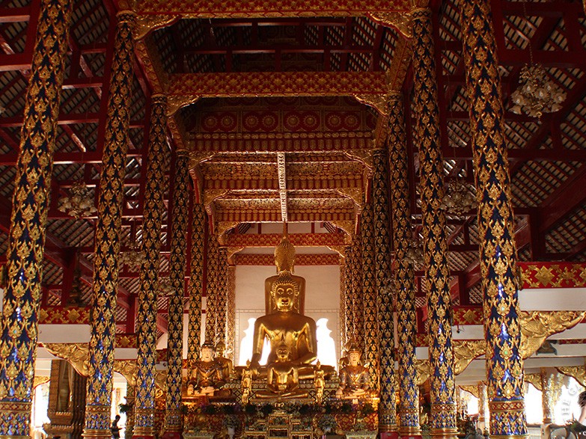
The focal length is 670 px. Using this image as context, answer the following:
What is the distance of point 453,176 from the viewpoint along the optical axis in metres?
14.8

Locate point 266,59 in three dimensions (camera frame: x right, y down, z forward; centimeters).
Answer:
(-71, -420, 1758)

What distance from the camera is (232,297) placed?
26392mm

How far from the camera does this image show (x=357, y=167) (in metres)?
18.9

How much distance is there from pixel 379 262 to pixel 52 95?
26.5 ft

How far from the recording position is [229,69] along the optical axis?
14180 mm

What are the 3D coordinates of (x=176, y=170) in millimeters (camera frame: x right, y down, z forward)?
(-2640, -1107, 15244)

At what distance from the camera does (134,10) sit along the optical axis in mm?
10673

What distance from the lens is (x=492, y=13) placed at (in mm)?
7737

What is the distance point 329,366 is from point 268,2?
7.43 m

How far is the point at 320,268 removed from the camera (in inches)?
1096

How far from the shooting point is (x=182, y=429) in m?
12.5

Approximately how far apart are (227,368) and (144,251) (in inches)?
134

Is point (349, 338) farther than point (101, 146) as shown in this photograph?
Yes

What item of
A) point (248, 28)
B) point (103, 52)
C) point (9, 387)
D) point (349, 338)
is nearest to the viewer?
point (9, 387)

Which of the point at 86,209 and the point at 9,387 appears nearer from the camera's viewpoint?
the point at 9,387

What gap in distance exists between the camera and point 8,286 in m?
6.64

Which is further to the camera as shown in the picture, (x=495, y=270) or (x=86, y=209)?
(x=86, y=209)

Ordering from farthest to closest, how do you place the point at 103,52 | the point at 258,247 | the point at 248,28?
the point at 258,247
the point at 248,28
the point at 103,52

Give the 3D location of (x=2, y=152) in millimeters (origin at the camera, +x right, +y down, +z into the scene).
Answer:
(-6142, -1425, 14168)

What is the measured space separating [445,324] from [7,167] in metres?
9.96

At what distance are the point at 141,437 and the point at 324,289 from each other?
17.2 m

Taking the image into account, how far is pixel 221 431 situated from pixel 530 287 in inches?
291
